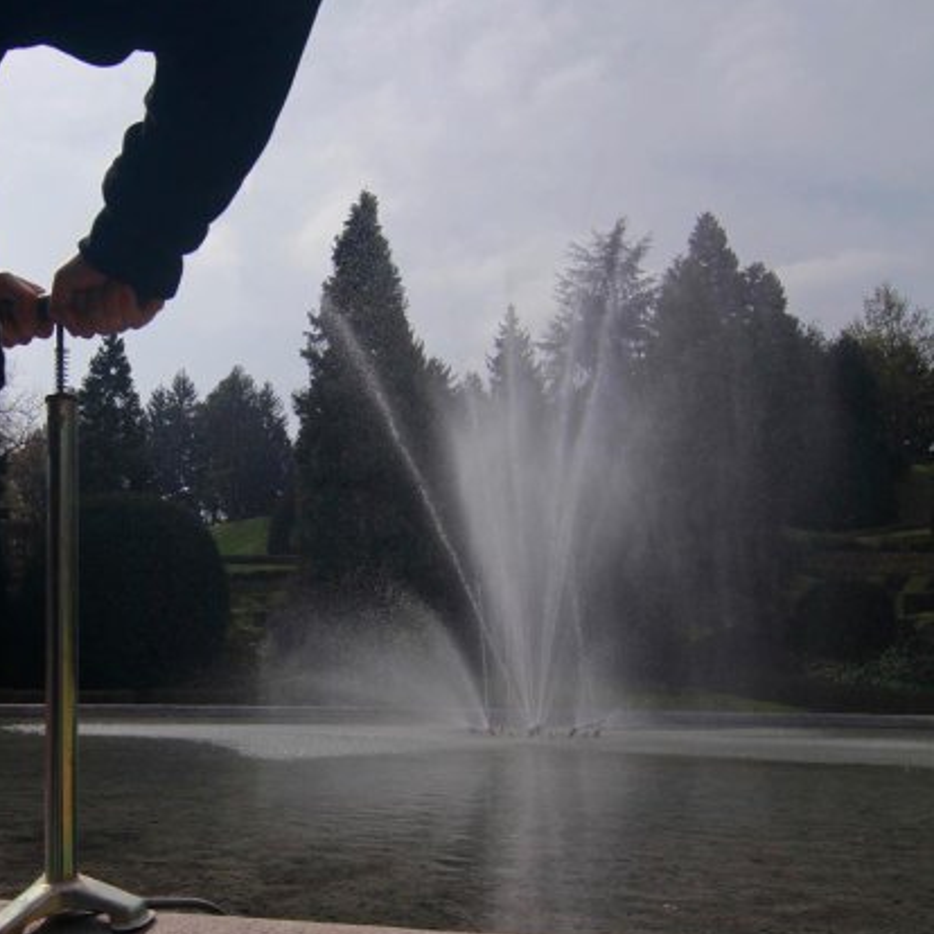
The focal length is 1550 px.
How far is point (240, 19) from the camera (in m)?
1.33
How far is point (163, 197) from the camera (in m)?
1.40
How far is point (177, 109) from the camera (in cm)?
136.6
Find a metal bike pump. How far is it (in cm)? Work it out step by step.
Position in the image: (62, 711)
Edges: (62, 328), (62, 914)
Span in pixels = 914 − 328 = 586 px
True span ≈ 62.0 cm
Distance = focal length × true span / span in pixels = 1550 × 62.0 / 586 = 164.0 cm
